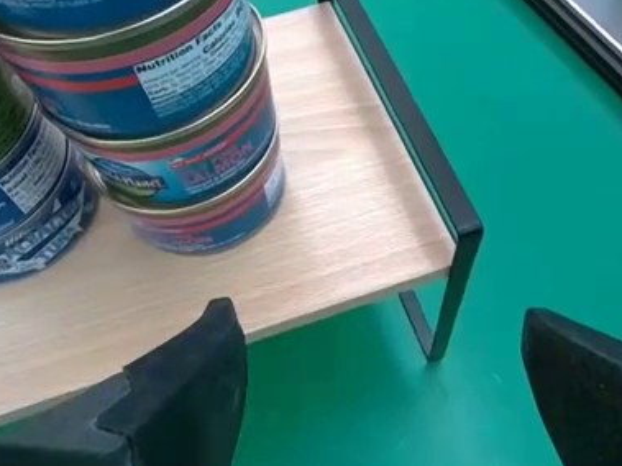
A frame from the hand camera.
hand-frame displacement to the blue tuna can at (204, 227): 2.7 inches left, 0.8 inches down, 4.7 inches forward
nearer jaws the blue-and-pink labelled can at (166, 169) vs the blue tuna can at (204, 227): the blue-and-pink labelled can
